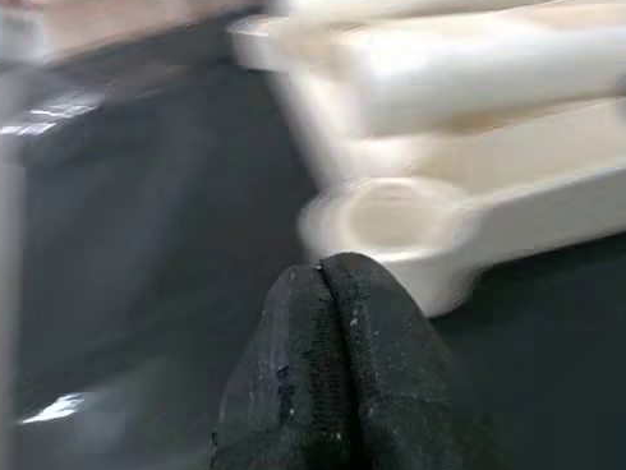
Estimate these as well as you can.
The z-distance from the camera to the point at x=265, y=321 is 7.9 centimeters.
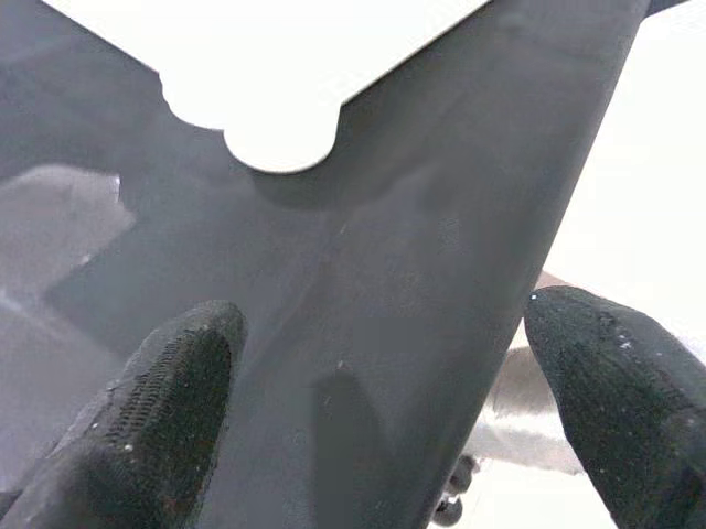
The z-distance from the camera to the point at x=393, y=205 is 21.6 centimeters.
